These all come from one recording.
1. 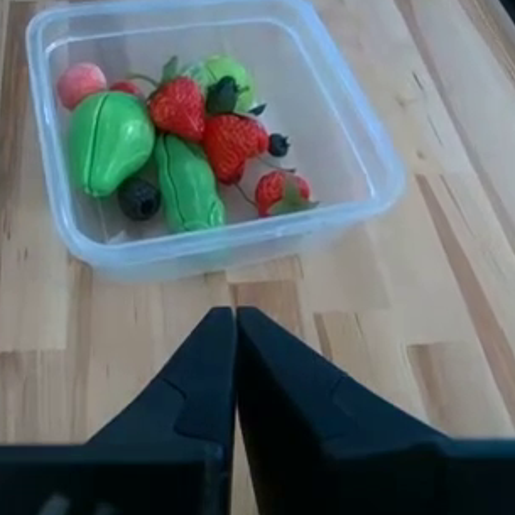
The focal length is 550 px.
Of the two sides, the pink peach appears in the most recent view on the left.
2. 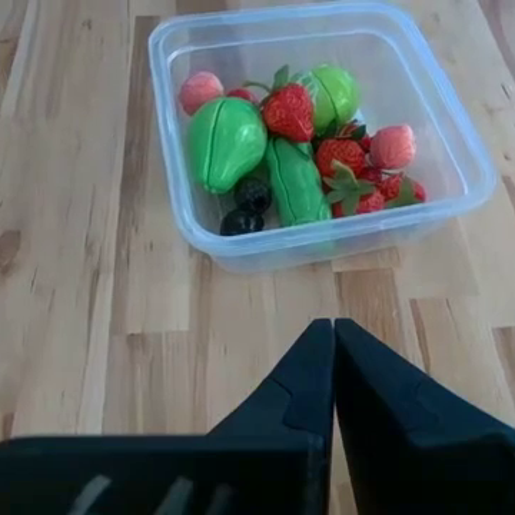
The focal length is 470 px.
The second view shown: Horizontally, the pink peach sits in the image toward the right.
